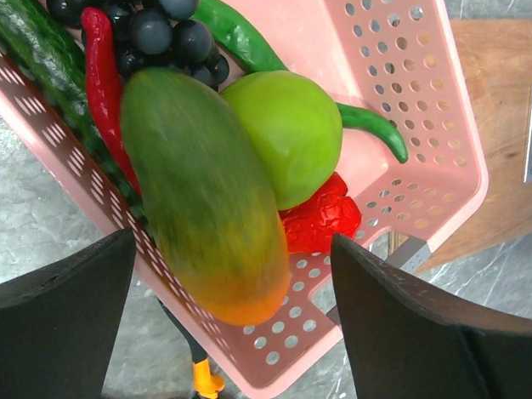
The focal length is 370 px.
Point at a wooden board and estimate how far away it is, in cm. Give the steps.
Location: (518, 67)
Edge pixels: (513, 19), (513, 238)
Size in the image = 238 − 19 = 219 px
Physical size ≈ 22.1 cm
Depth = focal length × physical size ÷ size in the image = 370 × 22.1 ÷ 219 = 37.3 cm
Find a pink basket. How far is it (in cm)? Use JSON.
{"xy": [415, 93], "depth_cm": 24.3}
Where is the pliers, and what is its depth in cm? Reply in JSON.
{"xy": [206, 378], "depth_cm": 26.8}
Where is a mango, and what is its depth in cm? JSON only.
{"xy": [203, 195], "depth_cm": 13.6}
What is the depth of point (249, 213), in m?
0.14
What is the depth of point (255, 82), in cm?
18.8
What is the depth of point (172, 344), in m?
0.27
